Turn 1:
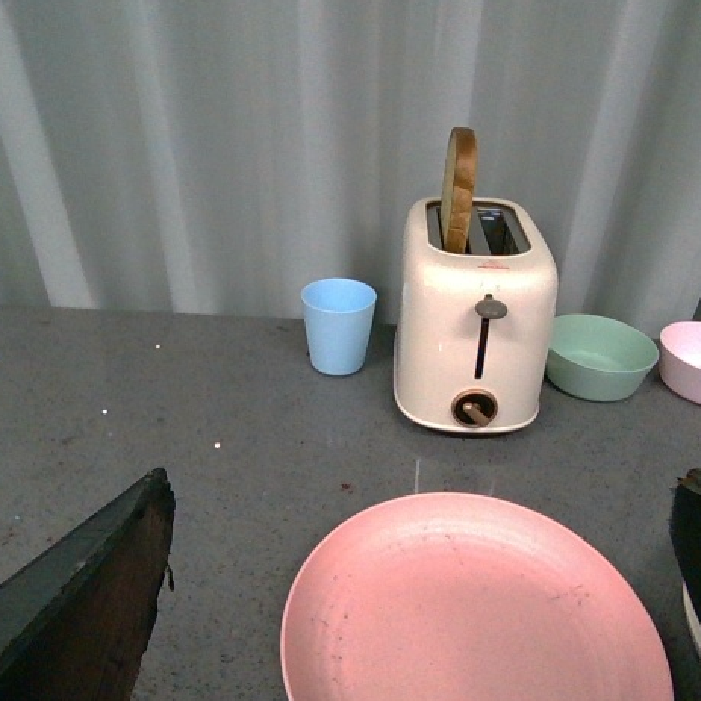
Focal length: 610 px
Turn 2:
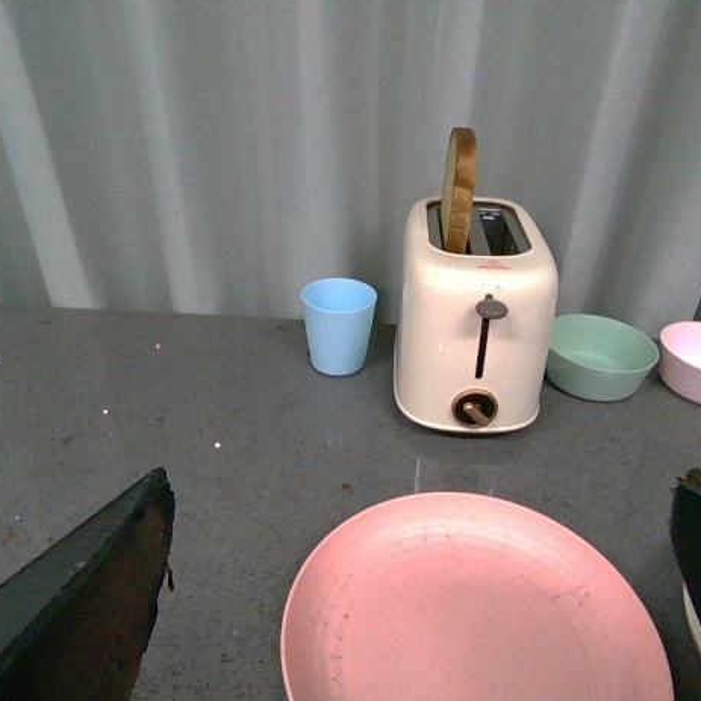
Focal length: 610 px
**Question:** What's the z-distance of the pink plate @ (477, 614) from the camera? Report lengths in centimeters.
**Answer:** 40.2 cm.

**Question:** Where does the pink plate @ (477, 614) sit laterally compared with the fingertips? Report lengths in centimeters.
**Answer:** Right: 6.6 cm.

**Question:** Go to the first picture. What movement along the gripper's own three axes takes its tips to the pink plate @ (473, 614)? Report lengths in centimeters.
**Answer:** Right: 6.3 cm; down: 27.6 cm; forward: 18.7 cm.

